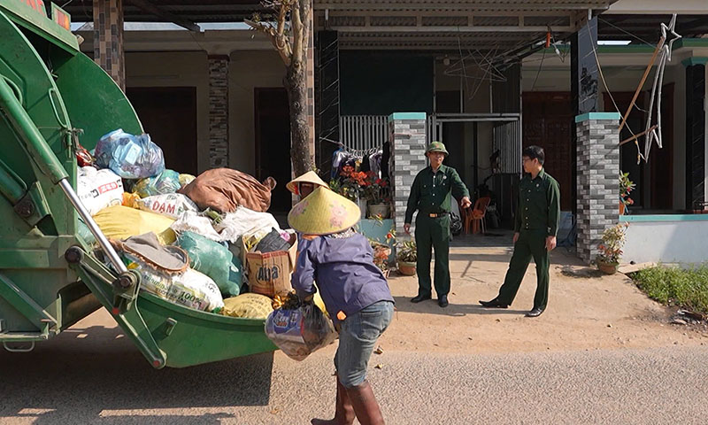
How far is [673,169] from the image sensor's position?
41.8 feet

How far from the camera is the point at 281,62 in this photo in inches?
464

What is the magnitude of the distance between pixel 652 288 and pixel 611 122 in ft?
7.87

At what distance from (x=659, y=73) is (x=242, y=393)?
6861 mm

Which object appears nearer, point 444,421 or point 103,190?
point 444,421

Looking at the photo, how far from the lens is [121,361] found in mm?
4734

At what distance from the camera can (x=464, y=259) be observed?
27.5ft

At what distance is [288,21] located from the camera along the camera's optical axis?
339 inches

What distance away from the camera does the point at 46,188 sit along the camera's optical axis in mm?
3469

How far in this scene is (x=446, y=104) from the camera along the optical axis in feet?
41.2

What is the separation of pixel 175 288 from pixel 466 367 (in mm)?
2353

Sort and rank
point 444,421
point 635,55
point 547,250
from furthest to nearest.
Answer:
point 635,55
point 547,250
point 444,421

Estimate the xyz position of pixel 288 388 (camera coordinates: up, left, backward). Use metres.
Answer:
(-1.24, 0.46, -4.20)

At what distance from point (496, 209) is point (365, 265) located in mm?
8901

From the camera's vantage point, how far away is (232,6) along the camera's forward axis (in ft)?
32.2

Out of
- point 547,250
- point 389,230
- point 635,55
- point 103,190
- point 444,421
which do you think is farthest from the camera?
point 635,55

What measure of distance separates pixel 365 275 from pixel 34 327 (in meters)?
2.03

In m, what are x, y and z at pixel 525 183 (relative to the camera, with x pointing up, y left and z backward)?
(0.31, -1.85, -6.42)

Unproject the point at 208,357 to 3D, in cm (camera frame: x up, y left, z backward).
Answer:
(-90, 91, -370)

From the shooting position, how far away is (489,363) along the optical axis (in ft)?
15.8

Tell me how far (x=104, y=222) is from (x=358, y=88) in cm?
788

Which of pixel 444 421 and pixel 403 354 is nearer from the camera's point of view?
pixel 444 421

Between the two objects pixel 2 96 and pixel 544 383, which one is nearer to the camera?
pixel 2 96
